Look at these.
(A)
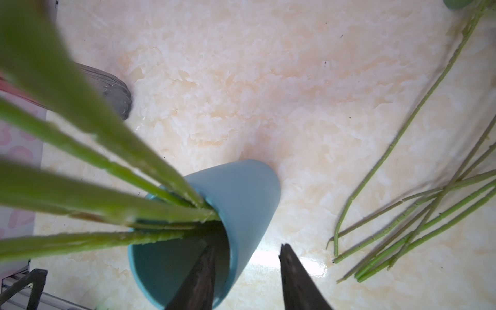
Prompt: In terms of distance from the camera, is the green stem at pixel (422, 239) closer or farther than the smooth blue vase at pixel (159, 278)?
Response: Farther.

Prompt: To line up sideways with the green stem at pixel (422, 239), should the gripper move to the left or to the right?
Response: Right.

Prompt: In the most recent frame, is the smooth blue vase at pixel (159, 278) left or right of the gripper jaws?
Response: Left.

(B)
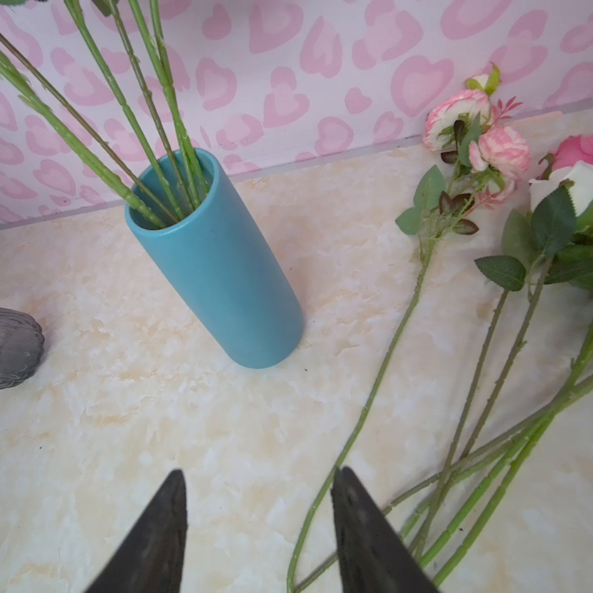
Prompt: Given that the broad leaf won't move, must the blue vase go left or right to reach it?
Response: Right.

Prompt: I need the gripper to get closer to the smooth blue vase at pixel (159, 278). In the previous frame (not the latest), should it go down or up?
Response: Down.

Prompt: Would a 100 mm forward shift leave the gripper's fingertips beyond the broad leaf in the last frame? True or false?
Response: False.

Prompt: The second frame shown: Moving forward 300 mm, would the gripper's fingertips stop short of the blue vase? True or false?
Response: False.

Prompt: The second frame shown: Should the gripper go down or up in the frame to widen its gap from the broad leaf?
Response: Down.

